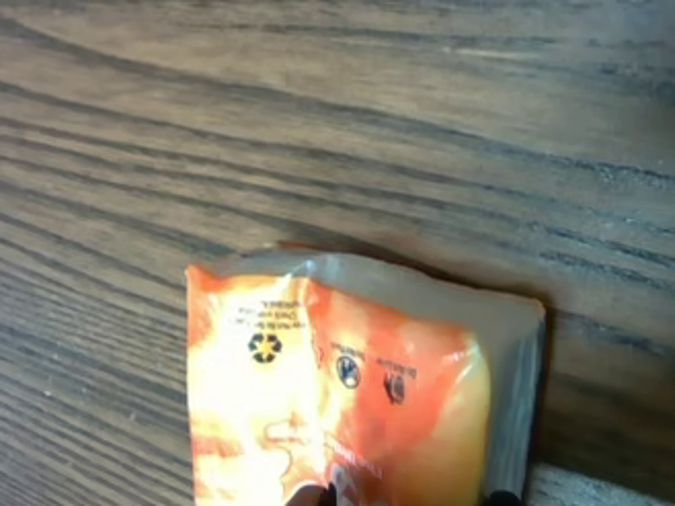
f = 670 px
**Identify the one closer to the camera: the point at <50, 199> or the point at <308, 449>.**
The point at <308, 449>.

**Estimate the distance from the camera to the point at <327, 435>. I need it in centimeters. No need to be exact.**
10 cm.

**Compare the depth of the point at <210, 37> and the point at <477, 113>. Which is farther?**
The point at <210, 37>.

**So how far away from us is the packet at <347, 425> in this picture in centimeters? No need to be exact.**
9 cm.

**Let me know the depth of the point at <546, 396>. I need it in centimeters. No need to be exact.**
10 cm.

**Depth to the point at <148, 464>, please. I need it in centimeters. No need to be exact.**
15 cm.

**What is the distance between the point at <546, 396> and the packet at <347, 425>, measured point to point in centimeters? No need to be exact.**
3 cm.

